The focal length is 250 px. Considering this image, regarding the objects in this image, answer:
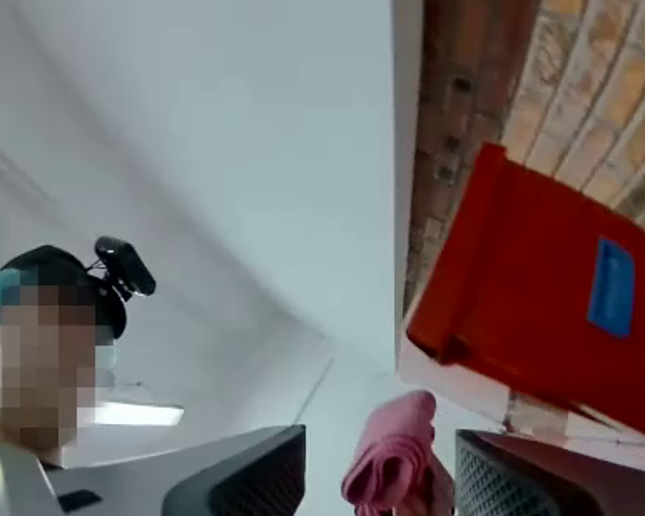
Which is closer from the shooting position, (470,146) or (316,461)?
(470,146)

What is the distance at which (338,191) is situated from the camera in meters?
0.559

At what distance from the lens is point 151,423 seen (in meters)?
1.743

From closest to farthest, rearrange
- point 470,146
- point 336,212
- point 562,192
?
1. point 562,192
2. point 470,146
3. point 336,212

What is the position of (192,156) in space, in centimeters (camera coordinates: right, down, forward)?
(-46.0, -36.5, 87.3)

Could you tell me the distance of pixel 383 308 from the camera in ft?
3.342

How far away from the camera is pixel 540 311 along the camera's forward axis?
11.5cm

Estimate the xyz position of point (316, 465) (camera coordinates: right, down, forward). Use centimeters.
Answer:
(-15.8, 223.0, 222.2)

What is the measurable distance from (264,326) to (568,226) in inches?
134.49

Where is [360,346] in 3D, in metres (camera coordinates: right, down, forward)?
(0.345, 0.845, 2.295)

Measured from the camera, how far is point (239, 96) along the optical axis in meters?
0.489

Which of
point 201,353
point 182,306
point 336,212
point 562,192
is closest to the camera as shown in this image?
point 562,192

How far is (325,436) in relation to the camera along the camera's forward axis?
237.2 centimetres

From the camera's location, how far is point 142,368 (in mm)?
1914

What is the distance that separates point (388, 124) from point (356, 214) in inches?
10.13

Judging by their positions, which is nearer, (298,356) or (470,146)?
(470,146)

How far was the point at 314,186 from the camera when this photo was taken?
0.601 metres

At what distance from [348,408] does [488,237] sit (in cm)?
285.0

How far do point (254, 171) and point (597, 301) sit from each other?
759mm

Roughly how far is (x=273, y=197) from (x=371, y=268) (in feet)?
1.211

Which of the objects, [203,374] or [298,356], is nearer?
[203,374]

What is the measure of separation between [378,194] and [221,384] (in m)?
3.235

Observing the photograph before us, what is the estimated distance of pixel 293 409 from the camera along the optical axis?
2645 millimetres
